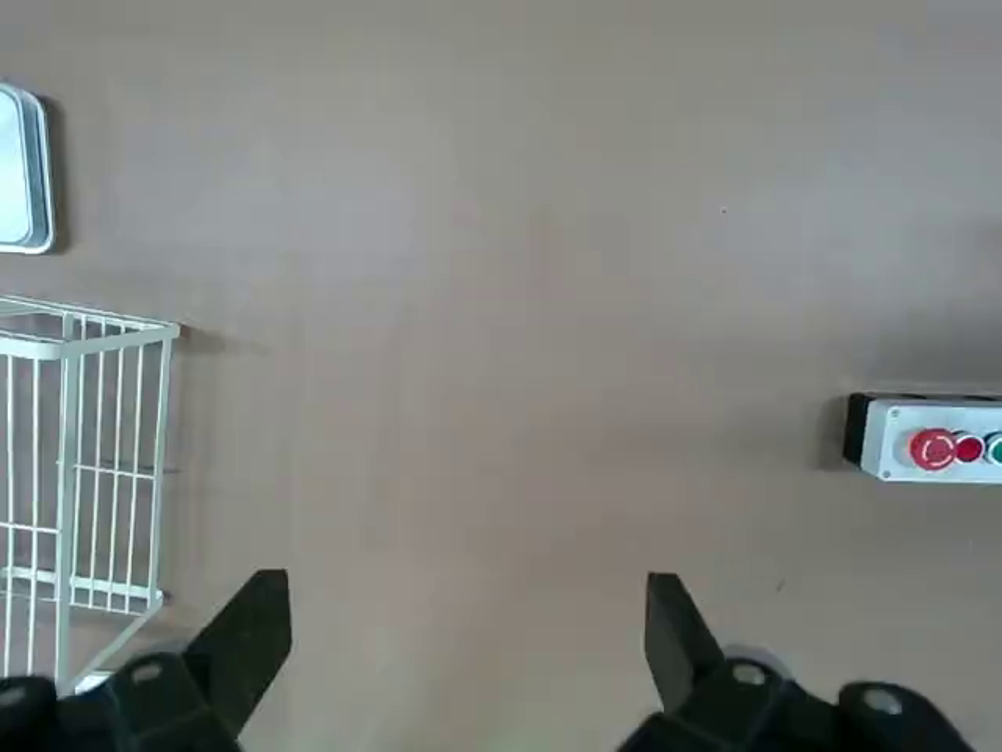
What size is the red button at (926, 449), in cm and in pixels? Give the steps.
Actual size ≈ 3.8 cm
Opposite edges: (910, 449), (955, 449)
Size in the image = 955 − 910 = 45 px
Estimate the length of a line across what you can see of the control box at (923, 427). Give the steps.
Actual size ≈ 7.7 cm
Opposite edges: (922, 482), (924, 397)
Size in the image = √((924 − 922)² + (482 − 397)²) = 85 px
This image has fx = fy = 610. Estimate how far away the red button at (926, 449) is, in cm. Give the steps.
Depth = focal length × actual size / size in the image = 610 × 3.8 / 45 = 51.5 cm
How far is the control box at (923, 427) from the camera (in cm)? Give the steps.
Depth = focal length × actual size / size in the image = 610 × 7.7 / 85 = 55.3 cm
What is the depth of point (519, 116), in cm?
56.5
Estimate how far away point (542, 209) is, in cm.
57.9
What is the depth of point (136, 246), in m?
0.592
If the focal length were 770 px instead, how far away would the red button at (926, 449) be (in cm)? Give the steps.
Depth = focal length × actual size / size in the image = 770 × 3.8 / 45 = 65.0 cm
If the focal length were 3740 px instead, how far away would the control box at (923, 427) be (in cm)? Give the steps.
Depth = focal length × actual size / size in the image = 3740 × 7.7 / 85 = 338.8 cm
